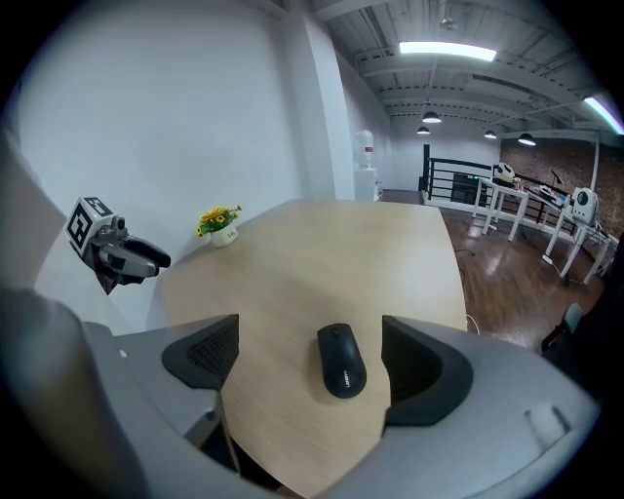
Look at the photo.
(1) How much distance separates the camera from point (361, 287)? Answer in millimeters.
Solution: Roughly 314 millimeters.
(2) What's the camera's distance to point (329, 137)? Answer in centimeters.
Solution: Roughly 97.1 centimeters.
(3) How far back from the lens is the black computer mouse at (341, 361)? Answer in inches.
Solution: Roughly 6.3 inches.
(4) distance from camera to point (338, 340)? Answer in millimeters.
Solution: Roughly 187 millimeters.
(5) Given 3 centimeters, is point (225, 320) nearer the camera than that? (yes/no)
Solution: No.
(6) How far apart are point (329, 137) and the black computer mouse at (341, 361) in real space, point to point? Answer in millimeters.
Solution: Roughly 1280 millimeters.
